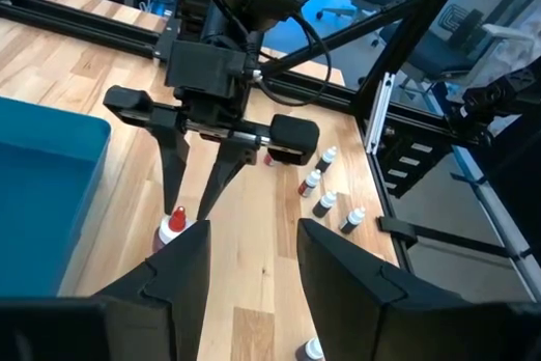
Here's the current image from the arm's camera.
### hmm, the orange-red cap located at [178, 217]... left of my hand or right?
left

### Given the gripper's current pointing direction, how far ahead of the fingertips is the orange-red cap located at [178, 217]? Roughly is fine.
17 cm

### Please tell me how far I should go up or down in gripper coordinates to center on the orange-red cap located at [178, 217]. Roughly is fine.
down 8 cm

